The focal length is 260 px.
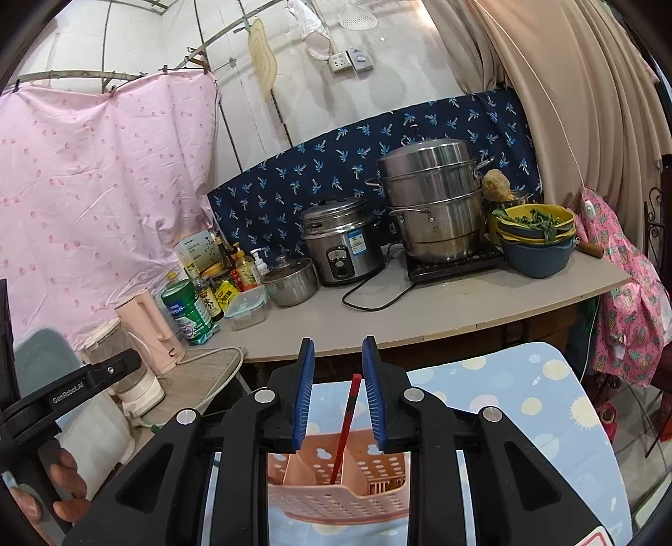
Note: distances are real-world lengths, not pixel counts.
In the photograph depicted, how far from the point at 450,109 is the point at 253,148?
2.903 feet

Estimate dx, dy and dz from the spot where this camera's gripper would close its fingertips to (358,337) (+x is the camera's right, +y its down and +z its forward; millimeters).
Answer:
(46, 86, 446)

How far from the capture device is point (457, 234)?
24.37 inches

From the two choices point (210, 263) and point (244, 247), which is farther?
point (244, 247)

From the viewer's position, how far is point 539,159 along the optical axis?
0.649 meters

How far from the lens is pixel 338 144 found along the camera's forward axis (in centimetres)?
90.7

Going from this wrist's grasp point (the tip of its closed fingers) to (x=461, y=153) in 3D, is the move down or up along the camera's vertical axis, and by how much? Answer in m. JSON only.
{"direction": "up", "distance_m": 0.361}

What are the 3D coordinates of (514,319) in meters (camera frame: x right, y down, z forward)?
(0.370, 0.078, 0.452)

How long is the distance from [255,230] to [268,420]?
1201 millimetres

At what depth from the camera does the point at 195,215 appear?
103.8 centimetres

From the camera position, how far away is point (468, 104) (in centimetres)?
73.0

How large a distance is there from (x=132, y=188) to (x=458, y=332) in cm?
115.7

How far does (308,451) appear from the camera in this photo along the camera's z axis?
25.1 cm

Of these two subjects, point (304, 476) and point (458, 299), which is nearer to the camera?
point (304, 476)

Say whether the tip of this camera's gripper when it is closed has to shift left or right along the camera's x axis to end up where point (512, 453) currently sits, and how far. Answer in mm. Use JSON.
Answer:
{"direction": "right", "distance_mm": 47}

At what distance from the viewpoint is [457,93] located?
2.671 feet

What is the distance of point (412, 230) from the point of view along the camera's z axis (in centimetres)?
67.0

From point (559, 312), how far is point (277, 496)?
765 mm

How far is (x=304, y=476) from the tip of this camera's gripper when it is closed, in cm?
23.0

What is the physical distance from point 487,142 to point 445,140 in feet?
1.270

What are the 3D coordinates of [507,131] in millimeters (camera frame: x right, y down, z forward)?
(623, -552, 682)

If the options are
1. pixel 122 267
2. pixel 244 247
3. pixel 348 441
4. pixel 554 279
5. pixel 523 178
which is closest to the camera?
pixel 348 441

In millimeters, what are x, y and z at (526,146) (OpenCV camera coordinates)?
(692, -496, 668)

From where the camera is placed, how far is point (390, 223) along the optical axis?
40.65 inches

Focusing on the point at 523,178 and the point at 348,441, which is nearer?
the point at 348,441

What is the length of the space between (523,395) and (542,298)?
0.858ft

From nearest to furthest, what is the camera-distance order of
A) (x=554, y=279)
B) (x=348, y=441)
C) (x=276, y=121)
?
(x=348, y=441)
(x=554, y=279)
(x=276, y=121)
